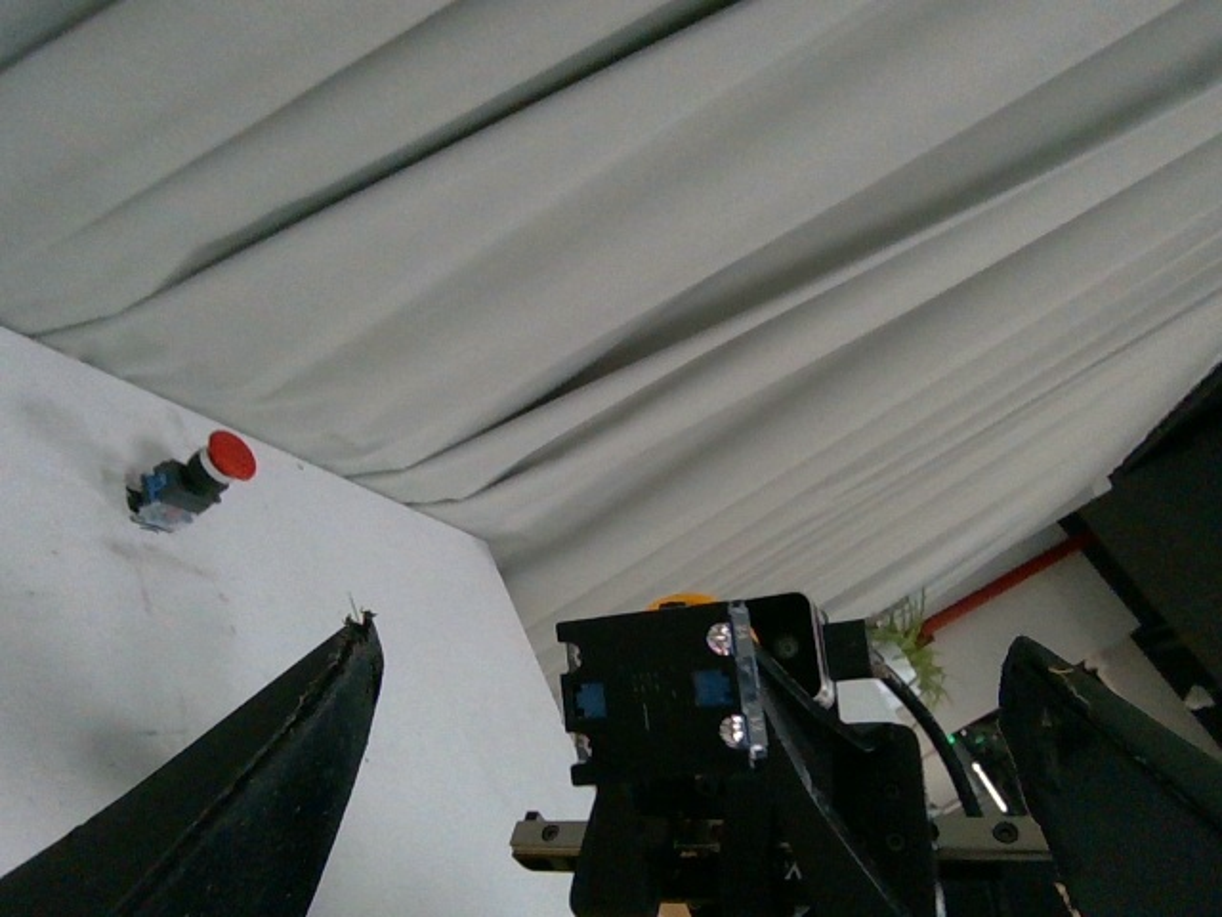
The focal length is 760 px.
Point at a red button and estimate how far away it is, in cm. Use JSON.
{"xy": [231, 453], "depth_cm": 50.2}
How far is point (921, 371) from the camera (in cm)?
99.9
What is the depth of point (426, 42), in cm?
40.1
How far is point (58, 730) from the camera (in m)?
0.371
